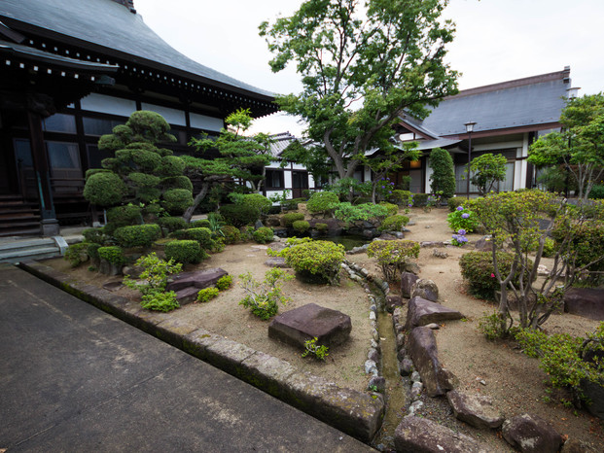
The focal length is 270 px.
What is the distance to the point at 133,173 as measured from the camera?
4985mm

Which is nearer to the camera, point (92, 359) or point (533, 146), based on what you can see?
point (92, 359)

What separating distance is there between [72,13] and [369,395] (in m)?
15.0

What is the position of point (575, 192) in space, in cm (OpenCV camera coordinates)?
(1346, -165, 1267)

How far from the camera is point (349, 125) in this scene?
37.0ft

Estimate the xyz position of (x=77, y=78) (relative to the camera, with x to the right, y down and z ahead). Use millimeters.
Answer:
(-4979, -3305, 6391)

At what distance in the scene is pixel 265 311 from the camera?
132 inches

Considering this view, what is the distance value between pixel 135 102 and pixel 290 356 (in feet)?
33.7

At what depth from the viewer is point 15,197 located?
305 inches

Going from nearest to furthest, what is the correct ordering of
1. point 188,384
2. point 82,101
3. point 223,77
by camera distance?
point 188,384 < point 82,101 < point 223,77

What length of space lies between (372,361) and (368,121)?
10199mm

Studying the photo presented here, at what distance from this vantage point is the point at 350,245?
8.72 metres

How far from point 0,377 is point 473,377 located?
3.92 metres

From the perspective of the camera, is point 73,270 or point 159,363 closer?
point 159,363

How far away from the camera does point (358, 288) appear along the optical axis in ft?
15.2

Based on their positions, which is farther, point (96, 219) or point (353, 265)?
point (96, 219)

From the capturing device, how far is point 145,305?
345cm

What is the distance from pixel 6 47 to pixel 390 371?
829cm

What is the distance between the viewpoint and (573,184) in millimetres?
11545

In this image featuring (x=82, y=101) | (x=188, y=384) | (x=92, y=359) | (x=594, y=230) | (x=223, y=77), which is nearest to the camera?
(x=188, y=384)

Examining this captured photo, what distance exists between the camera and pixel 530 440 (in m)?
1.55

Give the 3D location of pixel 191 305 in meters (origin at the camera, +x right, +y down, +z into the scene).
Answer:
(-1.50, 1.08, 3.82)

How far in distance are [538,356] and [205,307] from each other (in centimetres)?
354
